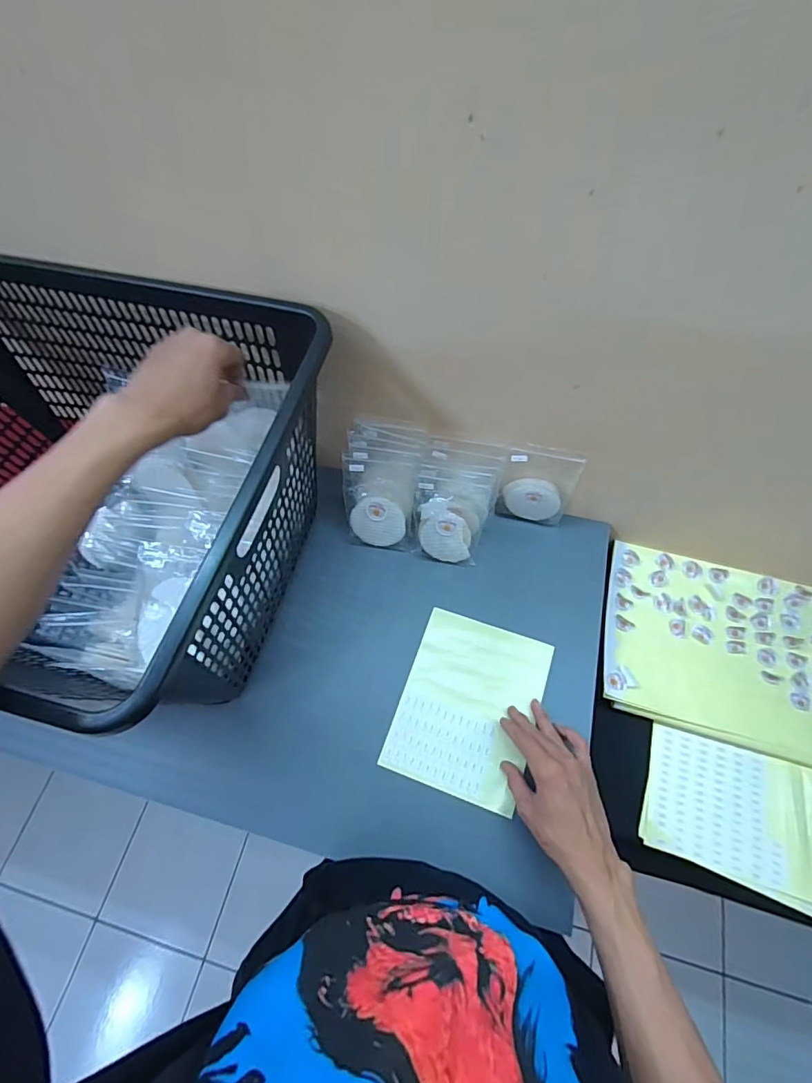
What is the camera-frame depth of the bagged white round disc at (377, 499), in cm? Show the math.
Edges: (381, 461), (381, 548)
Physical span parallel to the image plane: about 12.1 cm
Apparent span = 548 - 461 = 87 px
Focal length: about 500 px
Depth = focal length * physical span / apparent span = 500 * 12.1 / 87 = 69.5 cm
